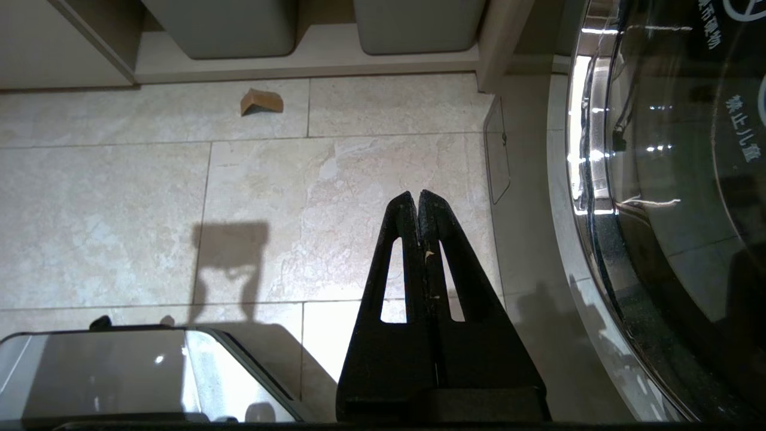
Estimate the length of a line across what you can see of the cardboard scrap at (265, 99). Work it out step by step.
Physical size ≈ 8.2 cm
Endpoints: (240, 102), (281, 98)
Apparent size = √((281 - 240)² + (102 - 98)²) = 41 px
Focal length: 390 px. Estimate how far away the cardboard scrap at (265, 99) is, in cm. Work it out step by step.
Distance = focal length × physical size / apparent size = 390 × 8.2 / 41 = 78.0 cm
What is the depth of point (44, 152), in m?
0.791
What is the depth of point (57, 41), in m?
0.690
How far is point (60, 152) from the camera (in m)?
0.792
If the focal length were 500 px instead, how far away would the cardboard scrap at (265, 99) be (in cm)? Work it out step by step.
Distance = focal length × physical size / apparent size = 500 × 8.2 / 41 = 100.0 cm
